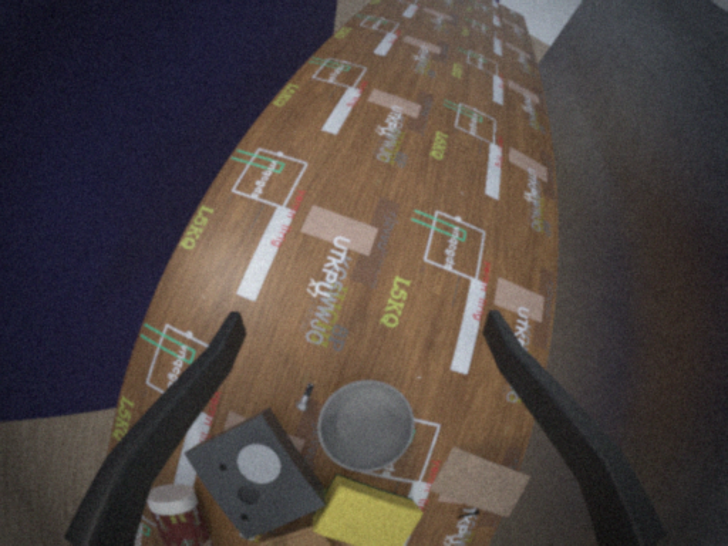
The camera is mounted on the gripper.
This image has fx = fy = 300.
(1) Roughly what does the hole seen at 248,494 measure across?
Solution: 2.3 cm
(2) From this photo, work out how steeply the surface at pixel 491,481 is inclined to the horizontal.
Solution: 13 deg
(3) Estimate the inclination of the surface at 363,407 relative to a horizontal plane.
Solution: 0 deg
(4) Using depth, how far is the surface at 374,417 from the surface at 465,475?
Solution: 14.3 cm
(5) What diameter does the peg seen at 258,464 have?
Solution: 4.1 cm
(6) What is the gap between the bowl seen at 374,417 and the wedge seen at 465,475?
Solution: 7.4 cm
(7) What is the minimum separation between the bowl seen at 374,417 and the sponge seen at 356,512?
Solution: 1.9 cm
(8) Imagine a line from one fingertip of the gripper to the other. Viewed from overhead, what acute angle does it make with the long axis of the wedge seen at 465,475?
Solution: 30 deg
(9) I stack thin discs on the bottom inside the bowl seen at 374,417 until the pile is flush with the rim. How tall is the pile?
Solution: 2.4 cm
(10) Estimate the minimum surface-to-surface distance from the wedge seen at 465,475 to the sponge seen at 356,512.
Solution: 2.3 cm
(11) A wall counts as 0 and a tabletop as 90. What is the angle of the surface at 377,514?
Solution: 90 deg
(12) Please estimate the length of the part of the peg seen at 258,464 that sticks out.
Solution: 0.6 cm
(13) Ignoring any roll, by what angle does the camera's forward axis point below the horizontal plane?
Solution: 71 deg
